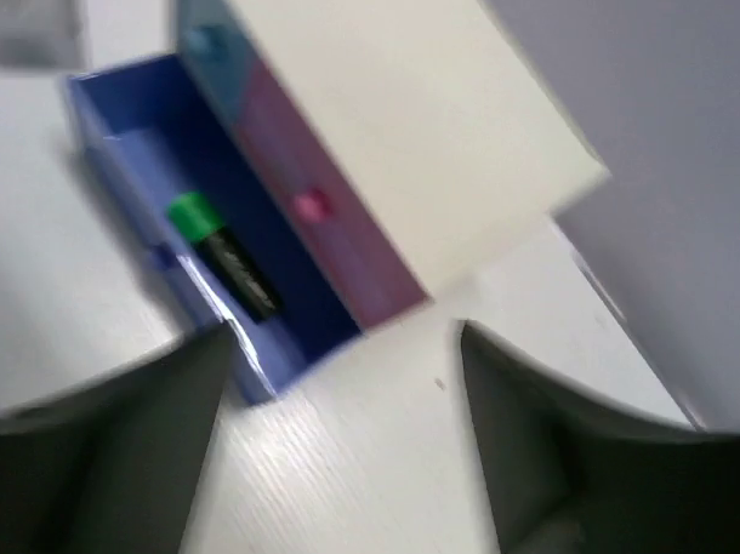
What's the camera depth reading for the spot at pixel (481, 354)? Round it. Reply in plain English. That's 11 cm.
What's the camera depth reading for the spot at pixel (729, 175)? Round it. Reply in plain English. That's 39 cm.
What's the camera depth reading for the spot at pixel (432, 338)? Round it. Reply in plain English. That's 40 cm.
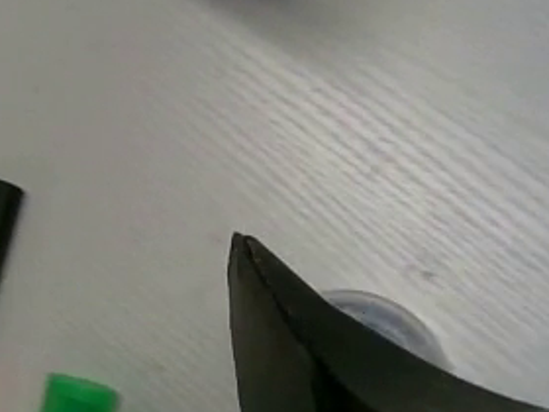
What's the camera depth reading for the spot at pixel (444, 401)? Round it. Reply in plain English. That's 8 cm.
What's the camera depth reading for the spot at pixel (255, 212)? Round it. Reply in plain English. That's 29 cm.
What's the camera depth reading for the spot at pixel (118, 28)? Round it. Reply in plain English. That's 31 cm.
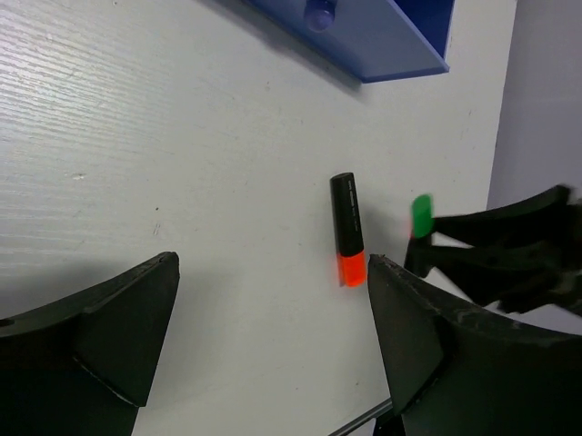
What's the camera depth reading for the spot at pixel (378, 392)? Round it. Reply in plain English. That's 43 cm.
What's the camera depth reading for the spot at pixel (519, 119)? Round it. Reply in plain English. That's 68 cm.
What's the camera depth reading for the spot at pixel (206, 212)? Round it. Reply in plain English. That's 22 cm.
